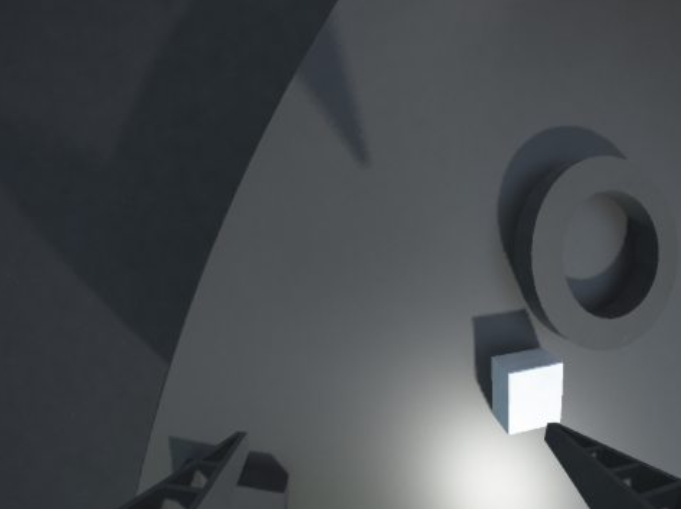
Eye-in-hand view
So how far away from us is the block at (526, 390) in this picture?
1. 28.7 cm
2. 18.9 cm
2.
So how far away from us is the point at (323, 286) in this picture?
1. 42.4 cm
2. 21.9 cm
2.
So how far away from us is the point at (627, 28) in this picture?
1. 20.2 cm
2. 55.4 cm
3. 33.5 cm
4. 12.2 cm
1.
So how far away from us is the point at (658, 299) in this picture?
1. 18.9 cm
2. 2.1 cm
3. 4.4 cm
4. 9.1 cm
1.
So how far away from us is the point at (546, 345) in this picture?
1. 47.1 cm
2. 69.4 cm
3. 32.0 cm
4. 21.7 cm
4.
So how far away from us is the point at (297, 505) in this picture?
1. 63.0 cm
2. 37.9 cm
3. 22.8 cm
3.
